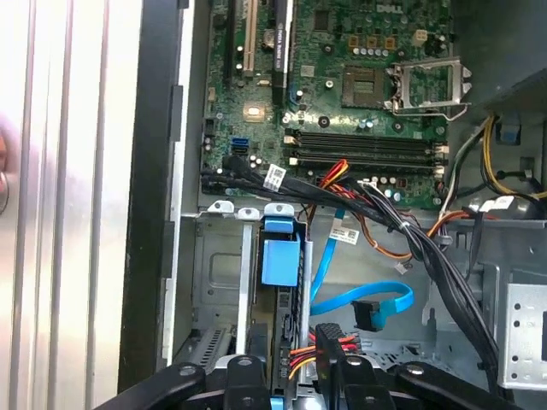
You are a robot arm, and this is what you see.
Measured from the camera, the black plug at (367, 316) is 0.170 m away.
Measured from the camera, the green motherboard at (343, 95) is 0.343 m away.
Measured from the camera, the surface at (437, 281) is 0.251 m away.
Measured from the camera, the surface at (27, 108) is 0.361 m away.
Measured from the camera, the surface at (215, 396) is 0.098 m away.
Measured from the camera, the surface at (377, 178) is 0.331 m away.
